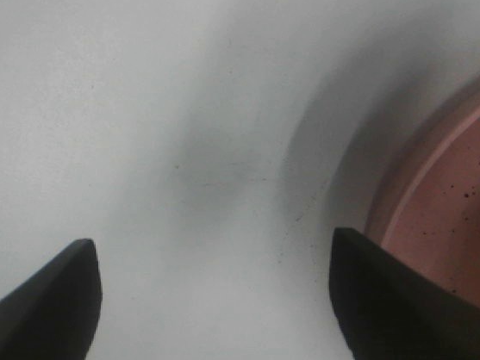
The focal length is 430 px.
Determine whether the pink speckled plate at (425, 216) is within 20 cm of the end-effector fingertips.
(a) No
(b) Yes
(b)

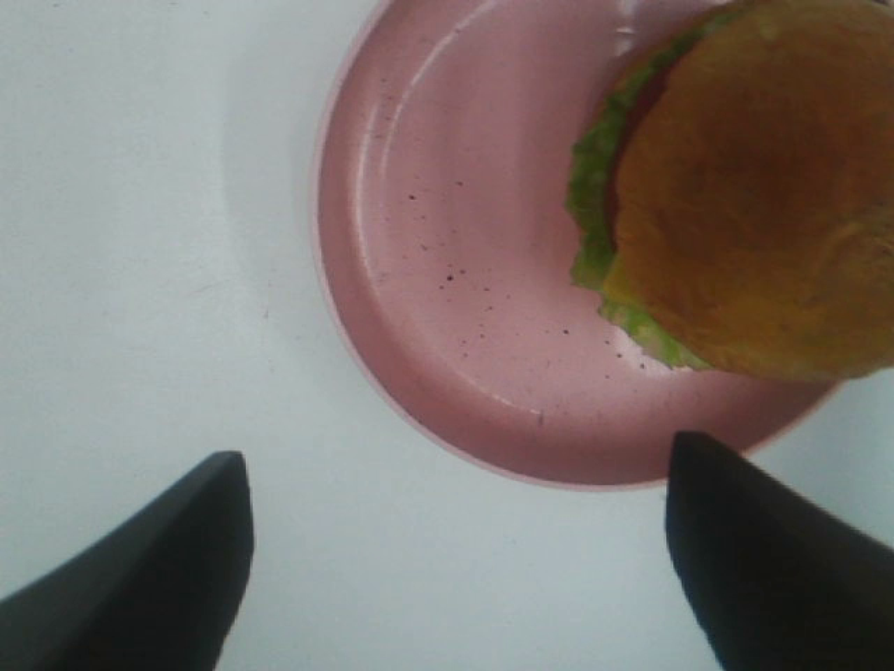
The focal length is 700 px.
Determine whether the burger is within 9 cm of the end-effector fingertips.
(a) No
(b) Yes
(a)

